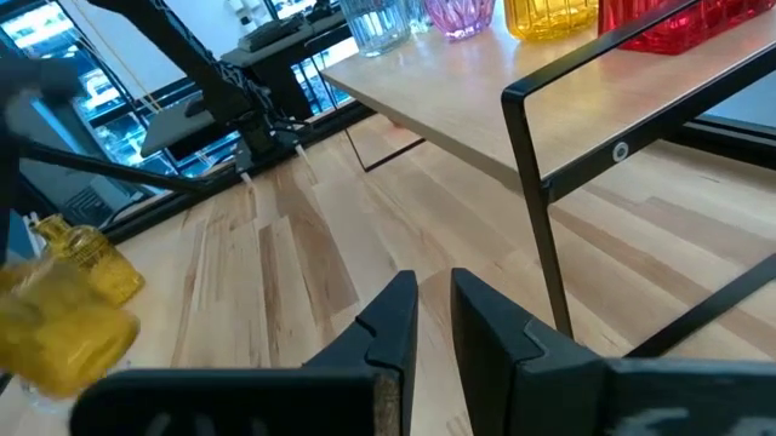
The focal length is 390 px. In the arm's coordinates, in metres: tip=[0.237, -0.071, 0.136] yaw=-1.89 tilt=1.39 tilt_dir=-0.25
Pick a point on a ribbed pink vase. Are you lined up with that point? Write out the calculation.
Ribbed pink vase: at (462, 17)
Where the gripper would land if lowered vertically: below the picture
Offset right in the picture ≈ 0.060 m
Offset up in the picture ≈ 0.290 m
Picture right, in the arm's axes = (cos(yaw), sin(yaw)) = (cos(-1.89), sin(-1.89)) = (-0.314, -0.949)
Picture up, in the arm's axes = (-sin(yaw), cos(yaw)) = (0.949, -0.314)
Move = offset right × picture right + offset up × picture up = 0.060 × (-0.314, -0.949) + 0.290 × (0.949, -0.314) = (0.256, -0.148) m
Goal = tip + move = (0.237, -0.071) + (0.256, -0.148) = (0.493, -0.219) m
Length of the move = √(0.256² + (-0.148)²) = 0.296 m
Lined up (within 0.02 m)? 0.296 ≥ 0.02, so no
